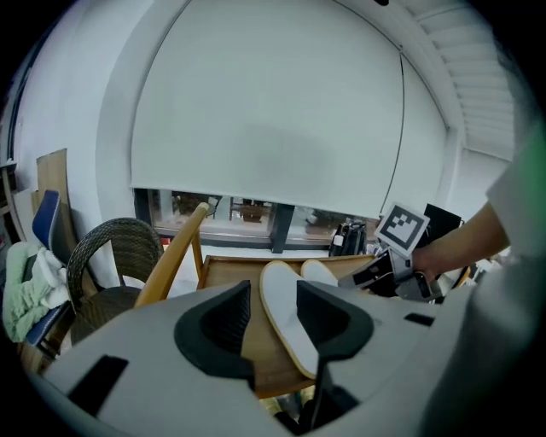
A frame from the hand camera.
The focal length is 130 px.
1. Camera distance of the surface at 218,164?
about 0.552 metres
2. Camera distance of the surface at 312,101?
about 0.516 metres
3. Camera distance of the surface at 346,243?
about 0.843 metres
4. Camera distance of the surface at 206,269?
about 0.280 metres
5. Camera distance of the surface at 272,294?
about 0.266 metres
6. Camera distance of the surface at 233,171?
about 0.580 metres
